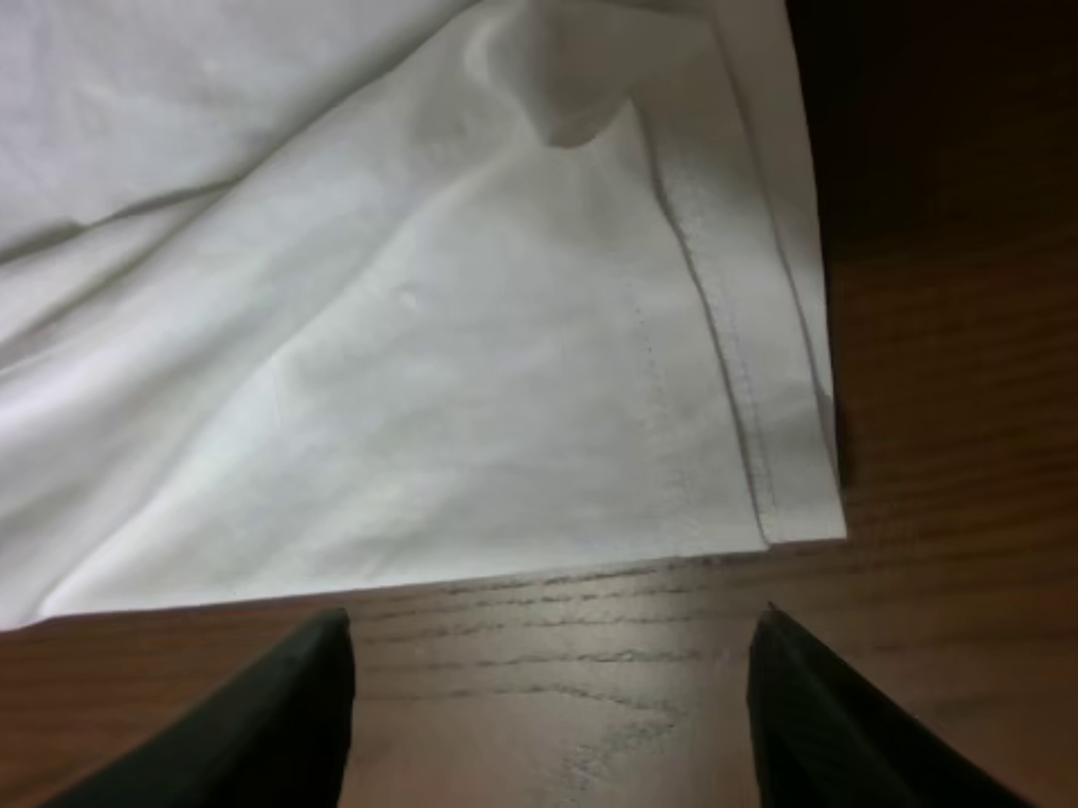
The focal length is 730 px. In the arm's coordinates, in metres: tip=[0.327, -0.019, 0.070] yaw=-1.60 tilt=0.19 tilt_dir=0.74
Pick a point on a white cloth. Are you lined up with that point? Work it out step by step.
White cloth: pixel (396, 351)
Going straight down, the gripper lands at: (600, 446)
Error right in the image ≈ -0.050 m
Error up in the image ≈ 0.021 m
Image right, in the arm's axes = (cos(yaw), sin(yaw)) = (cos(-1.60), sin(-1.60)) = (-0.029, -1.000)
Image up, in the arm's axes = (-sin(yaw), cos(yaw)) = (1.000, -0.029)
Move = error right × image right + error up × image up = -0.050 × (-0.029, -1.000) + 0.021 × (1.000, -0.029) = (0.022, 0.049) m
Target = tip + move = (0.327, -0.019) + (0.022, 0.049) = (0.349, 0.030) m
Length of the move = √(0.022² + 0.049²) = 0.054 m
Lined up (within 0.02 m)? 0.054 ≥ 0.02, so no
